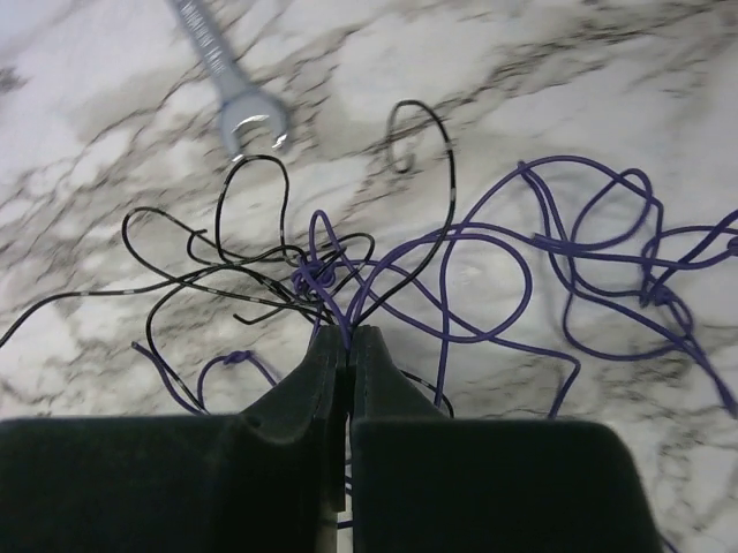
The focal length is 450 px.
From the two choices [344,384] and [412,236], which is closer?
[344,384]

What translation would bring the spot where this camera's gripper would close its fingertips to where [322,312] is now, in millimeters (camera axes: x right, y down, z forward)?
(-13, -7, 21)

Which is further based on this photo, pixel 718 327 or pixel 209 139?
pixel 209 139

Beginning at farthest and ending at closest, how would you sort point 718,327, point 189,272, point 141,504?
point 189,272, point 718,327, point 141,504

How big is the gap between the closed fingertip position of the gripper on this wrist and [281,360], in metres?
0.04

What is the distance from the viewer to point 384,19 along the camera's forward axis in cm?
17.9

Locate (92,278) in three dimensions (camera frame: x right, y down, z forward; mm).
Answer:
(-116, 0, 187)

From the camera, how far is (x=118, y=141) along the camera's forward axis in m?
0.19

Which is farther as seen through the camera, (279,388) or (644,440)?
(644,440)

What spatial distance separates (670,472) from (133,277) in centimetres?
21.1

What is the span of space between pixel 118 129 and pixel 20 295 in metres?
0.08

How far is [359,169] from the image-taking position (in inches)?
6.88

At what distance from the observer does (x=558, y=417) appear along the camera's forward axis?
155mm

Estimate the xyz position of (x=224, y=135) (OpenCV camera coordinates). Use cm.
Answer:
(-6.0, -5.8, 18.3)

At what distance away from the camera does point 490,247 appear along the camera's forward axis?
0.540 ft

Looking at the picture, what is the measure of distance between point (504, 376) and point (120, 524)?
0.15 meters

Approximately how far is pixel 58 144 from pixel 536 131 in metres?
0.20

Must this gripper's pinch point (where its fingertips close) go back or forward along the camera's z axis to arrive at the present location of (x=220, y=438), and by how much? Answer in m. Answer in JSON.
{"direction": "back", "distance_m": 0.115}

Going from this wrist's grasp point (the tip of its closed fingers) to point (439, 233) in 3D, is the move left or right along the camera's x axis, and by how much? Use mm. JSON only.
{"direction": "right", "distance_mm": 31}

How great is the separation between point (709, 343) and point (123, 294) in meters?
0.22

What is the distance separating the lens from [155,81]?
0.19 m

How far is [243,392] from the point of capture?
0.567 feet

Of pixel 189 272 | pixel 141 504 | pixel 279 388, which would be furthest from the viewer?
pixel 189 272

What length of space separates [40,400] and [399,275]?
0.16 metres

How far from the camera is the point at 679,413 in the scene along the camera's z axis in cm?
15.0

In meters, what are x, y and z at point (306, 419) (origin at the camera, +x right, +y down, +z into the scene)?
(-0.011, 0.023, 0.074)

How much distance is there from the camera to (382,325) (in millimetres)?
168
